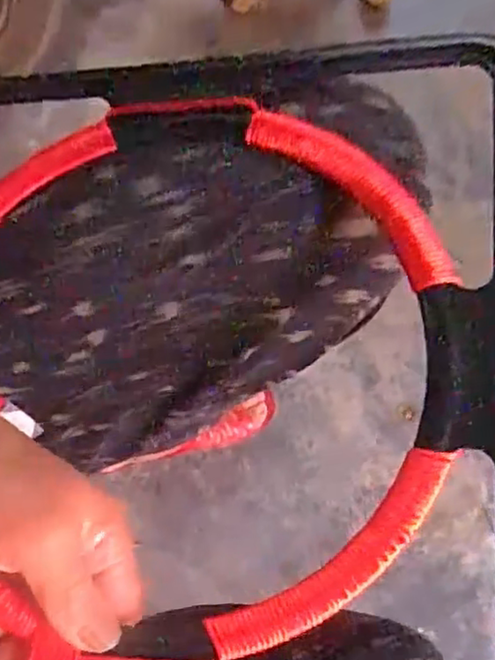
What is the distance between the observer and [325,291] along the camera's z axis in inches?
14.26

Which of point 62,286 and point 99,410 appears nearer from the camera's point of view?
point 62,286

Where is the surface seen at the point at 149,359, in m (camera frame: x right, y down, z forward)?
(-0.056, 0.019, 0.359)

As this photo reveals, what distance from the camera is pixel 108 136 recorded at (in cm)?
36.0

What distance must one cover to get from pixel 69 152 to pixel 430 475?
0.244m

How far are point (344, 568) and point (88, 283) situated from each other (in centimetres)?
19.1

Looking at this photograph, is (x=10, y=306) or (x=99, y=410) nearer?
(x=10, y=306)

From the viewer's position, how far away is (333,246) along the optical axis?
351mm

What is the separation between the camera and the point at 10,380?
0.341m

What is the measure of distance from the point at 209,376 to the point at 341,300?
0.084 meters

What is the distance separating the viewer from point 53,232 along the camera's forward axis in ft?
1.123

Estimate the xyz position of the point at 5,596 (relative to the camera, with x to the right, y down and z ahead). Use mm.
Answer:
(-104, 113, 248)

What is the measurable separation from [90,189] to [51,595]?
0.210 meters

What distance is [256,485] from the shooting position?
787 mm

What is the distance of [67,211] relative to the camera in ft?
1.136

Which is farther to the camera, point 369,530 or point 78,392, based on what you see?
point 78,392

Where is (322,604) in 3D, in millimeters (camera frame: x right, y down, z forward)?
(32, 113, 252)

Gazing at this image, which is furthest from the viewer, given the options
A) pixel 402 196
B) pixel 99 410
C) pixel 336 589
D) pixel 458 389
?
pixel 99 410

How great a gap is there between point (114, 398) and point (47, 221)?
0.100 m

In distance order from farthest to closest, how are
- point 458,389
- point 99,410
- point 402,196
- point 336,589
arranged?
point 99,410 → point 402,196 → point 458,389 → point 336,589

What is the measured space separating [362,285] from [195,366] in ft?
0.325

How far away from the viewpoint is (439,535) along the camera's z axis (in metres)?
0.753

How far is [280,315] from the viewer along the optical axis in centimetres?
36.4
